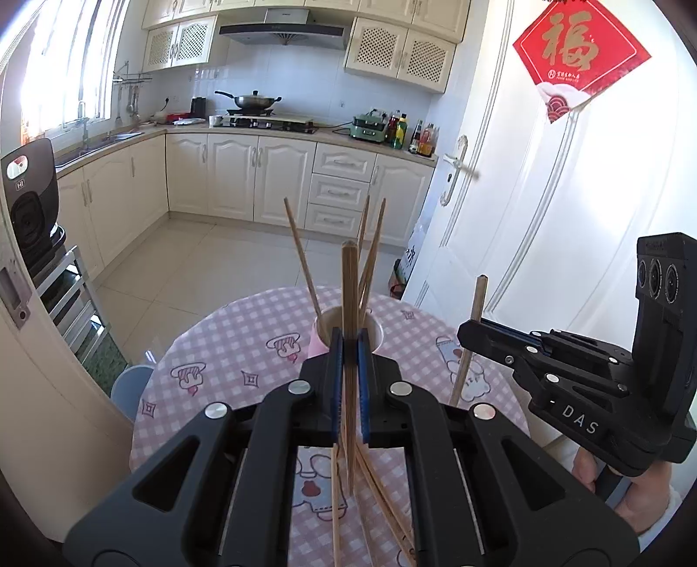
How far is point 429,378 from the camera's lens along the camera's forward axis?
1.233ft

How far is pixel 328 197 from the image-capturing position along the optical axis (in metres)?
1.82

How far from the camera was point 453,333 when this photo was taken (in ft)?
1.53

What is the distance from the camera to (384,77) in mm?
1621

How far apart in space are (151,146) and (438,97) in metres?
2.15

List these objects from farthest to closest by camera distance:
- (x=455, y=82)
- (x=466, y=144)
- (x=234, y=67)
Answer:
(x=234, y=67) > (x=455, y=82) > (x=466, y=144)

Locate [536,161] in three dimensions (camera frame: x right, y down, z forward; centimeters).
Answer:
(40.7, -23.5, 45.3)

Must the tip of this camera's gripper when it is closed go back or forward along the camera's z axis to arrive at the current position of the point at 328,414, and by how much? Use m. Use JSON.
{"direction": "back", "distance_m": 0.057}

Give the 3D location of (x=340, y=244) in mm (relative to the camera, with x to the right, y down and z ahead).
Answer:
(-79, -190, 2023)

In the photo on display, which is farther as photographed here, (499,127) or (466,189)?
(466,189)

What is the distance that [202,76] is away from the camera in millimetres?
1653

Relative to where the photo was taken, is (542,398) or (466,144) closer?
(542,398)

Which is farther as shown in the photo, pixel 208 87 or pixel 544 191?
pixel 208 87

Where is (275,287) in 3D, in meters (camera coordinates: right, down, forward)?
(-0.433, 0.105, 1.500)

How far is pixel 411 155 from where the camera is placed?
5.419 ft

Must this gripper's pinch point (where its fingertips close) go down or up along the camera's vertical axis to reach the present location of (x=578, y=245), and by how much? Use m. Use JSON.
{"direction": "up", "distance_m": 0.078}

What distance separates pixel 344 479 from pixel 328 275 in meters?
1.46

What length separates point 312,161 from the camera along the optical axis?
5.505 ft

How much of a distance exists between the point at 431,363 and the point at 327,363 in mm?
354

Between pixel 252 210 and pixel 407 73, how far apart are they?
152.9 centimetres

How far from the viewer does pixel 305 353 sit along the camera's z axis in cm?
37.6

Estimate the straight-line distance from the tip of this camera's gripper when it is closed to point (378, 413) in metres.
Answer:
0.06

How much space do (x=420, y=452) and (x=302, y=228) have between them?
1.98 metres

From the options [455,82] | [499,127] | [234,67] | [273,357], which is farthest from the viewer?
[234,67]

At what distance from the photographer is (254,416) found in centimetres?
7.2

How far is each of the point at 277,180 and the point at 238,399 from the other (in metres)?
1.70

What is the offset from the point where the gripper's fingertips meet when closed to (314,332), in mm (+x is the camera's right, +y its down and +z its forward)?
(-38, 32, 148)
